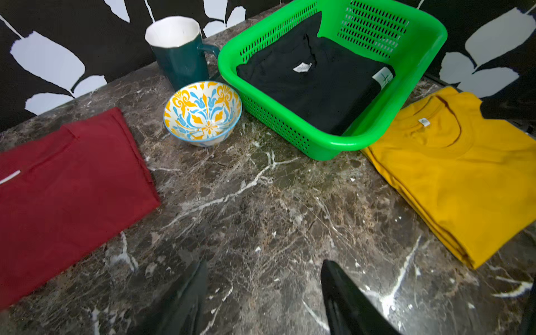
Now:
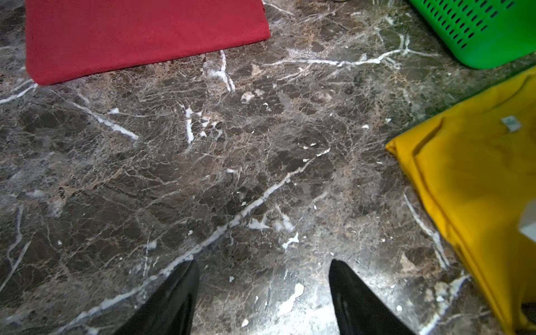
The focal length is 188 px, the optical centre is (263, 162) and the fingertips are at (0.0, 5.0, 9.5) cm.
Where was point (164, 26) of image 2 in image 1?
[59, 243]
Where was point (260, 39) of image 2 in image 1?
[153, 208]
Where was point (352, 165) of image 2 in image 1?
[255, 295]
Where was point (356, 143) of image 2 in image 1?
[253, 270]
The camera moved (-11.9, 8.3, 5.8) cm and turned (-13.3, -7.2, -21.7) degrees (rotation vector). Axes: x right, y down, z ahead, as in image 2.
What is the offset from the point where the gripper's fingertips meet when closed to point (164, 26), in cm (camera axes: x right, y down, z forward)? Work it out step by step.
In image 1: (59, 243)
Lens distortion: small, but non-square pixels can throw off triangulation
Depth by eye: about 21.8 cm
Right of the camera: about -11.5 cm
Down from the camera: about -14.8 cm
From the fingertips = (right, down, depth) - fingertips = (-11.5, -14.8, 21.8) - (0.0, 5.0, 9.5) = (-11.5, -19.8, 12.3) cm
Would closing now pinch that exact spot? no
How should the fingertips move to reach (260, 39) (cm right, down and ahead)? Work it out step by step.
In image 1: (153, 208)
Lens distortion: small, but non-square pixels can throw off triangulation
Depth by eye: about 22.9 cm
Right of the camera: about -0.3 cm
Down from the camera: about -14.1 cm
From the fingertips = (right, down, depth) - fingertips = (-0.3, -14.1, 22.9) - (0.0, 5.0, 9.5) = (-0.3, -19.1, 13.4) cm
Would closing now pinch that exact spot? no
